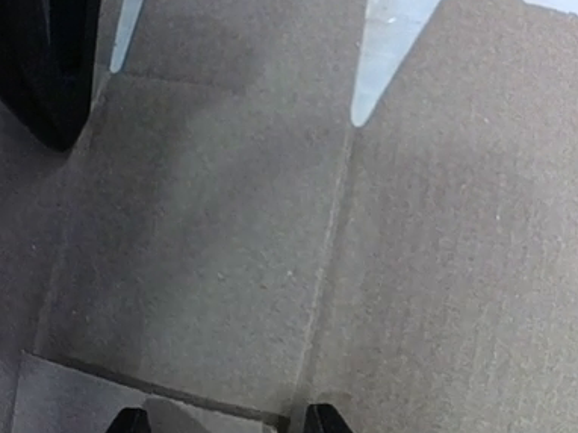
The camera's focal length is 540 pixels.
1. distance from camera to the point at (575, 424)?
104 mm
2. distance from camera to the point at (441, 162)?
116 mm
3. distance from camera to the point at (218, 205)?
114 mm
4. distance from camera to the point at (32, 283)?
112 mm
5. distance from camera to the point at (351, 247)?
112 mm
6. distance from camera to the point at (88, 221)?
114 mm
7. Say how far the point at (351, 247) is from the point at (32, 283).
72 mm
